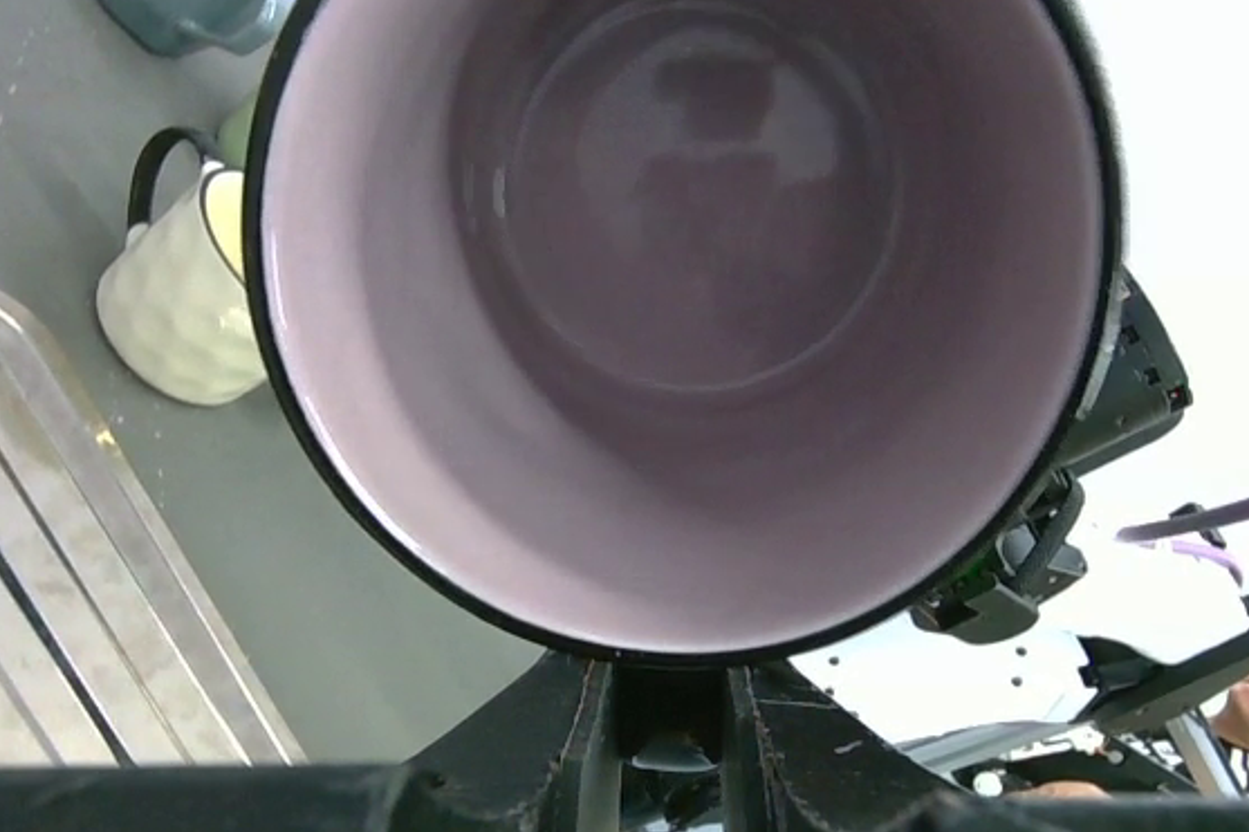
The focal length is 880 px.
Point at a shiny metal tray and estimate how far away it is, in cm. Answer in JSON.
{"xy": [88, 651], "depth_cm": 34.1}
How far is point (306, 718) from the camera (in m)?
0.419
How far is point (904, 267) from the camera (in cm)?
12.4
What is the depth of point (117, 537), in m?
0.370
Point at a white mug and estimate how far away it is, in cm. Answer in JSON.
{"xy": [173, 315], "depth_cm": 39.2}
